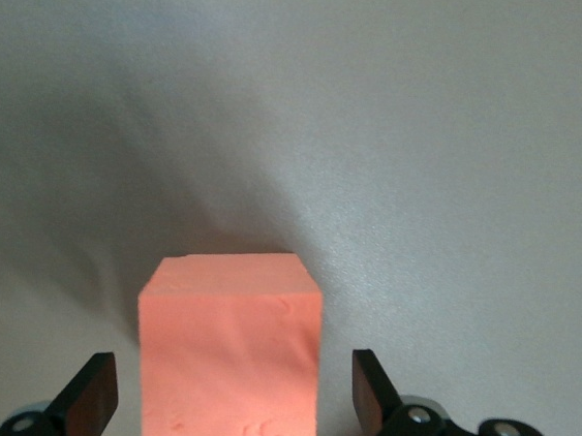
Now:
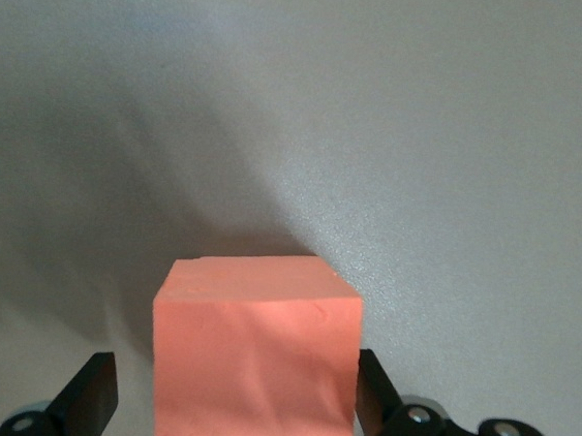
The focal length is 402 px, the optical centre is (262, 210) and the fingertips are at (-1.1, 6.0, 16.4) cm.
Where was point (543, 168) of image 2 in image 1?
[504, 171]
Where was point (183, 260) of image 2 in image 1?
[170, 258]
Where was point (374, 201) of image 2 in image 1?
[347, 202]
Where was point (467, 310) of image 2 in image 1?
[434, 302]
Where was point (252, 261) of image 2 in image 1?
[234, 259]
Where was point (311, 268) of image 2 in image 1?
[284, 265]
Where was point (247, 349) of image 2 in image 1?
[221, 337]
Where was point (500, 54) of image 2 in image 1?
[468, 59]
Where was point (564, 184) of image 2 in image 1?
[524, 186]
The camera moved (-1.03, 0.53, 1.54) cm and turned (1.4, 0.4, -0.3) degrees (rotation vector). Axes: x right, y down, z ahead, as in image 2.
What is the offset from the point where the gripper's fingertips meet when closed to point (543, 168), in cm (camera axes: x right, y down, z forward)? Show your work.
Same point in image 1: (504, 171)
Lens distortion: small
Corrected for the turn = (504, 171) rotated by (-1.4, -0.4, 0.3) degrees = (500, 182)
Disparity in x = 500 - 543 = -43 px
Pixels from centre = 500 - 262 = 238 px
Depth = (focal length * move right - pixels from centre * move ahead) / disparity = (402 * (-1.03) - 238 * 1.54) / (-43) = (-414.06 - 366.52) / (-43) = -780.58 / (-43) = 18.2 cm
Right of the camera: about 12.9 cm
Down from the camera: about -1.9 cm
From the fingertips = (right, down, depth) - fingertips = (12.9, -1.9, 18.2) - (-1.1, 6.0, 16.4) = (14.0, -7.9, 1.8) cm
Would the fingertips close on that exact spot? no
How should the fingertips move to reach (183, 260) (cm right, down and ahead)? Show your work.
Same point in image 1: (170, 258)
Lens distortion: small
Corrected for the turn = (170, 258) rotated by (-1.4, -0.4, 0.3) degrees = (166, 268)
Disparity in x = 166 - 183 = -17 px
Pixels from centre = 166 - 262 = -96 px
Depth = (focal length * move right - pixels from centre * move ahead) / disparity = (402 * (-1.03) - (-96) * 1.54) / (-17) = (-414.06 - (-147.84)) / (-17) = -266.22 / (-17) = 15.7 cm
Right of the camera = (x - centre x) * depth / focal length = (183 - 262) * 15.7 / 402 = -3.1 cm
Down from the camera = (y - centre y) * depth / focal length = (260 - 210) * 15.7 / 402 = 2.0 cm
From the fingertips = (right, down, depth) - fingertips = (-3.1, 2.0, 15.7) - (-1.1, 6.0, 16.4) = (-2.0, -4.0, -0.7) cm
Would the fingertips close on that exact spot? no
